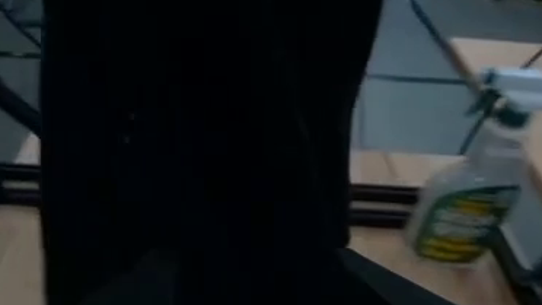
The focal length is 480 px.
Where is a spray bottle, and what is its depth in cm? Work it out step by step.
Location: (471, 193)
Edges: (434, 260), (536, 70)
Span in the image = √((536 − 434)² + (260 − 70)²) = 216 px
True span ≈ 26.1 cm
Distance = focal length × true span / span in the image = 480 × 26.1 / 216 = 58.0 cm
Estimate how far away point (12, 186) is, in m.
0.70
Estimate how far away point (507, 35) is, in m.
3.05
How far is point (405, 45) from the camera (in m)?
2.97
